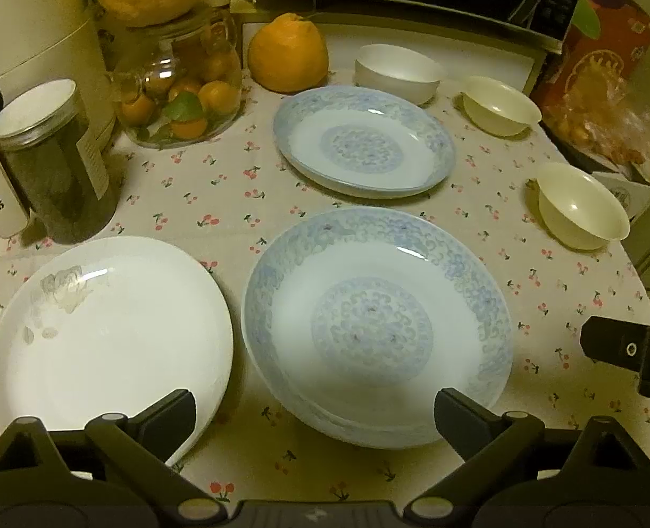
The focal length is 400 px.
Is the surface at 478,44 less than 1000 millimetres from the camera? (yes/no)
Yes
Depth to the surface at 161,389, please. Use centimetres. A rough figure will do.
21 centimetres
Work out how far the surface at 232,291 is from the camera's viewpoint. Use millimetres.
265 millimetres
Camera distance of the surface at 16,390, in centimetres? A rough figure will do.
19 centimetres
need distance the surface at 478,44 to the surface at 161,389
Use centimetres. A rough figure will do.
60 centimetres
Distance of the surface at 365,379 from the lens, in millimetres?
231 millimetres
